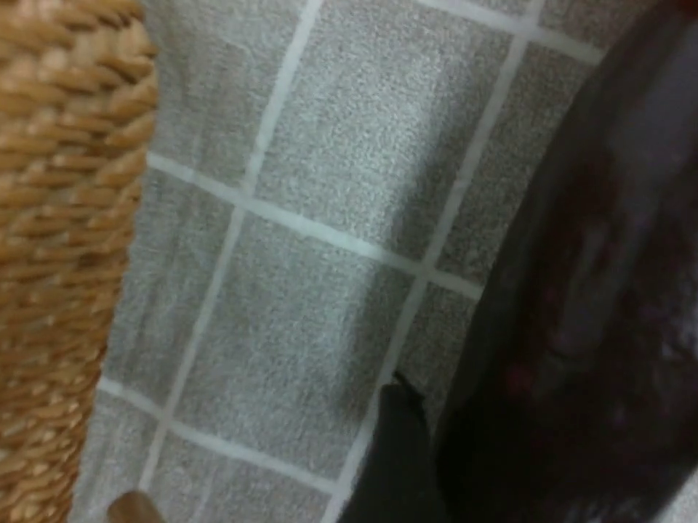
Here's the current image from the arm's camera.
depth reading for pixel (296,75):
0.130 meters
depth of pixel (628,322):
0.097 meters
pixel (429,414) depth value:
0.135 meters
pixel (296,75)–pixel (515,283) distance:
0.060 meters
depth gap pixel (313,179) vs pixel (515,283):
0.025 meters
